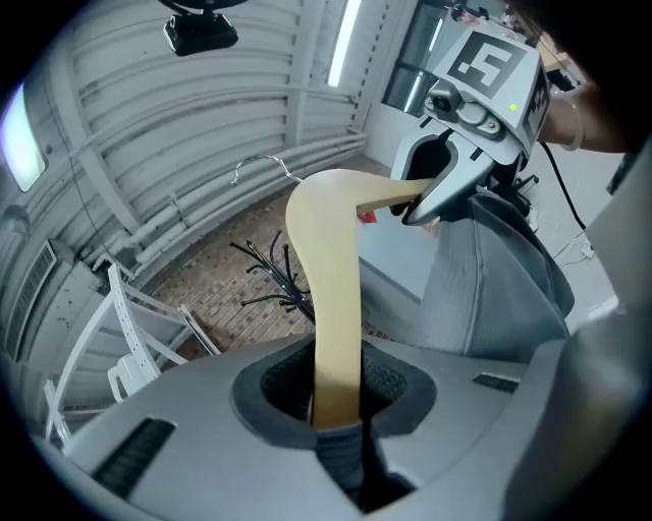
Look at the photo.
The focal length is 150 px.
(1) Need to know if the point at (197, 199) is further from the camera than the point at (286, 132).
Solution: no
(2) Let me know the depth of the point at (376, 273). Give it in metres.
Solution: 0.659 meters
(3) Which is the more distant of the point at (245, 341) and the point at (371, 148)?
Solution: the point at (371, 148)
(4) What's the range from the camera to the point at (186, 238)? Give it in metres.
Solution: 1.081 meters
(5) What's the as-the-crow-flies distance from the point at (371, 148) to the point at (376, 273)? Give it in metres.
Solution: 3.576 meters
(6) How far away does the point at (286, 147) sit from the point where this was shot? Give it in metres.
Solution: 1.808 meters
